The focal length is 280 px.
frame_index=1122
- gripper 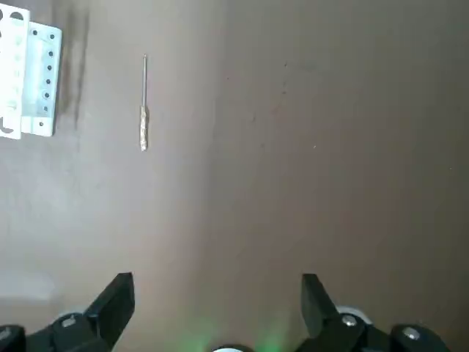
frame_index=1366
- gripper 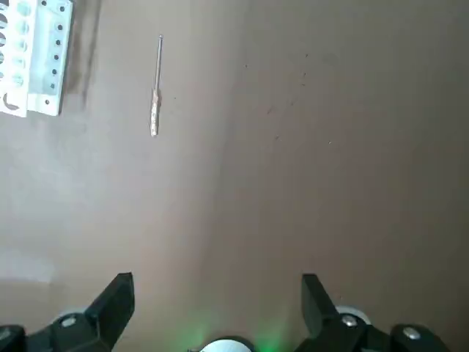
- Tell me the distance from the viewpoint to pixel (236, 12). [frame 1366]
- The camera sees pixel (236, 12) at a depth of 54.2 centimetres.
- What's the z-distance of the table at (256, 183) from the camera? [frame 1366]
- The camera sees the table at (256, 183) at a depth of 61.5 centimetres.
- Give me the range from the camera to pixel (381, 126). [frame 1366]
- Pixel (381, 126) has a depth from the camera of 58.9 centimetres.
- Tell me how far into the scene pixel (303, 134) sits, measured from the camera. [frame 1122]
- The distance between the lens and pixel (303, 134) is 61.0 centimetres.
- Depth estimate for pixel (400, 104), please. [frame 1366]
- The depth at pixel (400, 104) is 57.9 centimetres.
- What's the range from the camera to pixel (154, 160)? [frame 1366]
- The distance between the camera and pixel (154, 160) comes out to 60.4 centimetres.
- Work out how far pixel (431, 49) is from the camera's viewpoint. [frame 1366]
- Judging by eye, pixel (431, 49) is 55.6 centimetres from the camera.
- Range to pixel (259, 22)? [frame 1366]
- The camera sees pixel (259, 22) at a depth of 54.5 centimetres.
